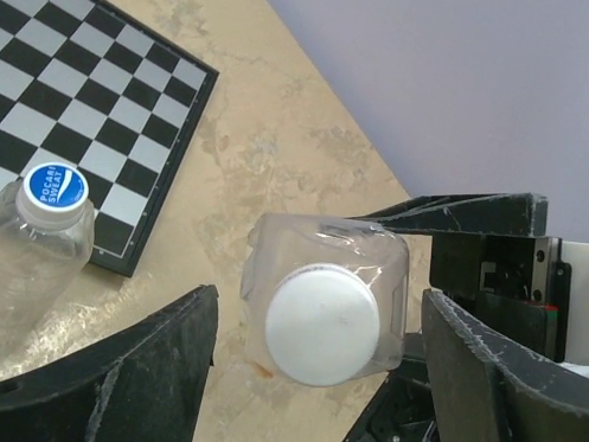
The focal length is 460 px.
**Question:** Which wording, closer to or farther from, turns 'the small bottle at (34, 244) is ___ the lens than the white cap at (321, 319)' into an incorrect statement?
**Answer:** closer to

**Question:** Someone sees this photo reflected in a mirror. Which half, left or right, should they look at to find the small bottle at (34, 244)?
**Answer:** right

**Question:** A puck slides from the small bottle at (34, 244) horizontally toward the right border of the image. Will it go over the image's central vertical line?
**Answer:** yes

**Question:** If you index the photo as a matrix with rows counted from the top, does the white cap at (321, 319) sit in a later row than the small bottle at (34, 244)?
**Answer:** yes

**Question:** If you index the photo as a matrix with rows counted from the top, does the white cap at (321, 319) sit in a later row than the small bottle at (34, 244)?
**Answer:** yes

